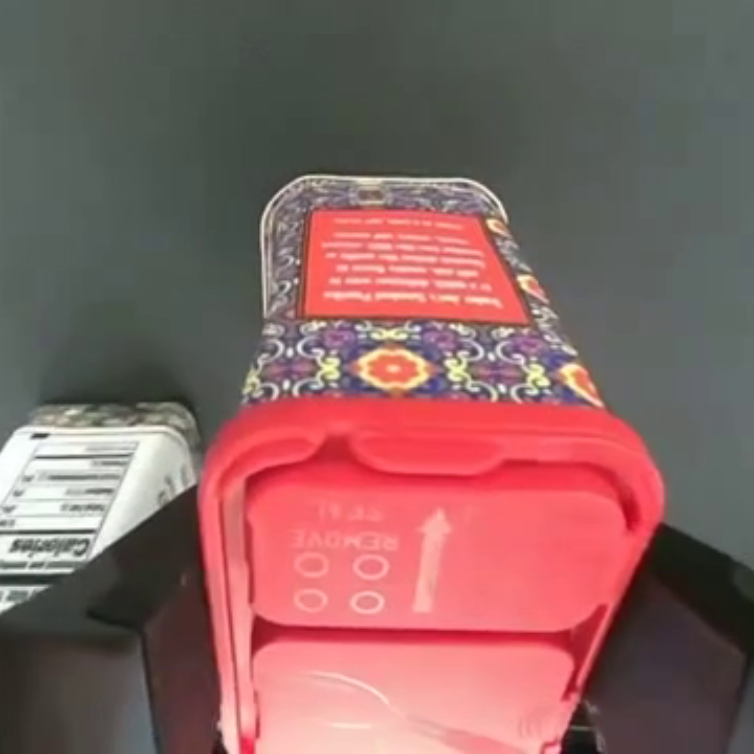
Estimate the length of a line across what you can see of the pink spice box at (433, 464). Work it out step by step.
True size ≈ 4.3 cm
Endpoints: (206, 464), (656, 464)
Apparent size = 656 - 206 = 450 px
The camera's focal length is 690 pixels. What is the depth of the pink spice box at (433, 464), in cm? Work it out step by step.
Depth = focal length * true size / apparent size = 690 * 4.3 / 450 = 6.6 cm
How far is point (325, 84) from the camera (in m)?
0.119
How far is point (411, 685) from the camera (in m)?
0.078
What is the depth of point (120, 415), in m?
0.156
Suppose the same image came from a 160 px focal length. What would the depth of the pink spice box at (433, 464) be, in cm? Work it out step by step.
Depth = focal length * true size / apparent size = 160 * 4.3 / 450 = 1.5 cm
